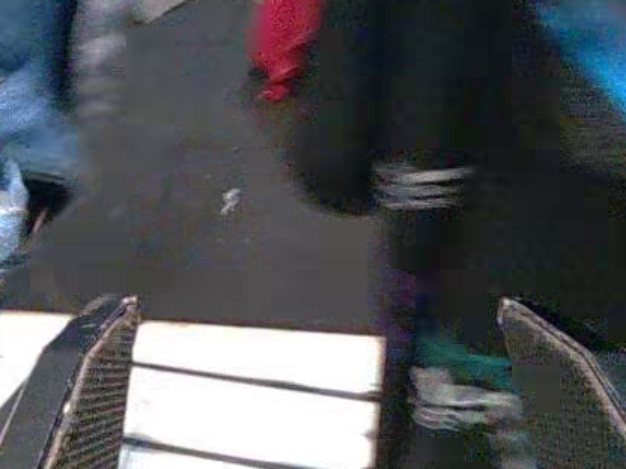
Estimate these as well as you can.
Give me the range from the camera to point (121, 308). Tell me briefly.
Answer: 10 centimeters from the camera.
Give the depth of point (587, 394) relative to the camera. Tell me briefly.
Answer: That's 9 centimeters.
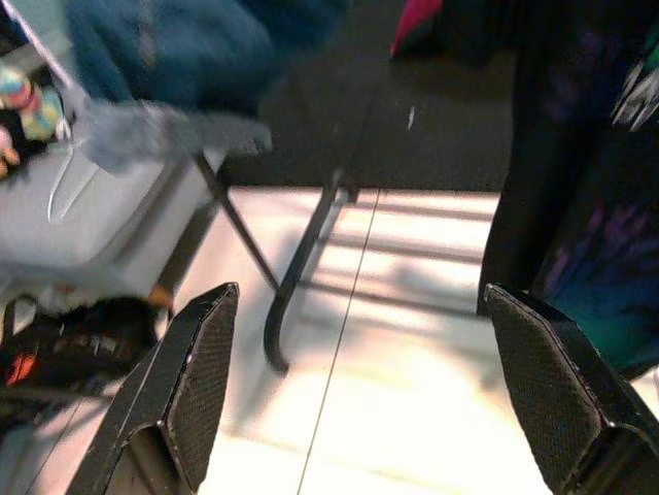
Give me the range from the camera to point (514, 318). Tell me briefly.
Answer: 10 centimeters from the camera.
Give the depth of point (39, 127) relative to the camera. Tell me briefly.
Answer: That's 90 centimeters.
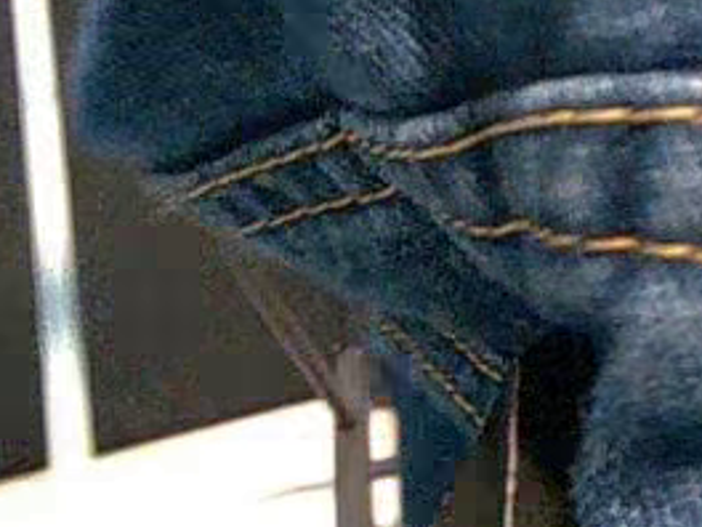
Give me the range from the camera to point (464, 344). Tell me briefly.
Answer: 11 centimeters from the camera.
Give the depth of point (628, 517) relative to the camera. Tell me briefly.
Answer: That's 7 centimeters.
